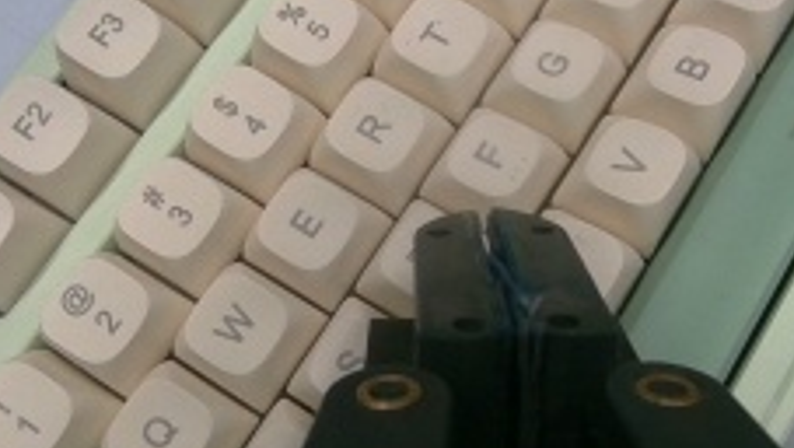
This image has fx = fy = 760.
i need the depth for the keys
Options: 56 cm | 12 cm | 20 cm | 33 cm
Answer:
12 cm
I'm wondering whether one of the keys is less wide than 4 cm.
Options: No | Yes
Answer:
Yes
